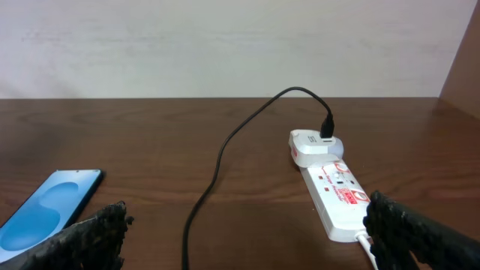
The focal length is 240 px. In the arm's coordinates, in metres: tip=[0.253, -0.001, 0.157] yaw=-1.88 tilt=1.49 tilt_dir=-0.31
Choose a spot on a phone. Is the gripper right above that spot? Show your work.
Phone: pixel (49, 211)
Going straight down, the gripper lands: below the image
Offset right in the image ≈ -0.227 m
Offset up in the image ≈ 0.144 m
Image right, in the arm's axes = (cos(yaw), sin(yaw)) = (cos(-1.88), sin(-1.88)) = (-0.304, -0.953)
Image up, in the arm's axes = (-sin(yaw), cos(yaw)) = (0.953, -0.304)
Move = offset right · image right + offset up · image up = -0.227 · (-0.304, -0.953) + 0.144 · (0.953, -0.304) = (0.206, 0.173) m
New position = tip + move = (0.253, -0.001) + (0.206, 0.173) = (0.459, 0.172) m
Length of the move = √(0.206² + 0.173²) = 0.269 m
Lined up (within 0.02 m)? 0.269 ≥ 0.02, so no
